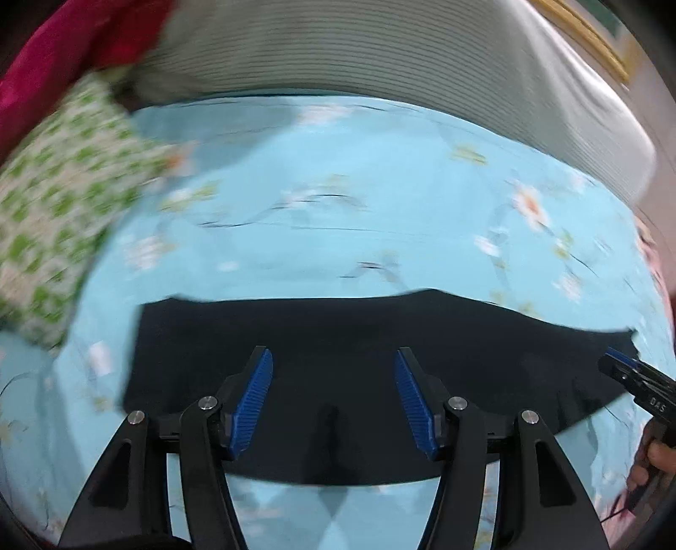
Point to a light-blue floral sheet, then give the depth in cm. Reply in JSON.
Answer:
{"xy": [338, 191], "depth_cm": 31.5}

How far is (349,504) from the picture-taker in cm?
16.6

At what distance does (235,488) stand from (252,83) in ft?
1.85

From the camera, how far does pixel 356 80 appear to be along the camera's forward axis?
347 millimetres

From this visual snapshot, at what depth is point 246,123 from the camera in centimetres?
35.2

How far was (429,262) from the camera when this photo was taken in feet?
0.90

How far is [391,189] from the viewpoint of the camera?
1.023 ft

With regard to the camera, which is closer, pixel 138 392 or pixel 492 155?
pixel 138 392

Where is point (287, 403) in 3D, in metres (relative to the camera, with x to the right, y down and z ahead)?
(-0.037, 0.097, 0.194)

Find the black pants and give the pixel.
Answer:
[338,339]

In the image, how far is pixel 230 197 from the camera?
304mm

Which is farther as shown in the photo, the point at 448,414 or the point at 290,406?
the point at 290,406

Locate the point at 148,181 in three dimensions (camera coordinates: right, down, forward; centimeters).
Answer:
(-27.3, -15.0, 29.2)

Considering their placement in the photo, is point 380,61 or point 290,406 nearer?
point 290,406

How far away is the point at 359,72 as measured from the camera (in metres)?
0.34

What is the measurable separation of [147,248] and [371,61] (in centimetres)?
44.4

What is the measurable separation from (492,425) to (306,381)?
6.25 inches

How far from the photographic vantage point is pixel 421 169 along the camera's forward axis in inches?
12.41

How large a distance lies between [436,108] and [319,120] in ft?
0.71
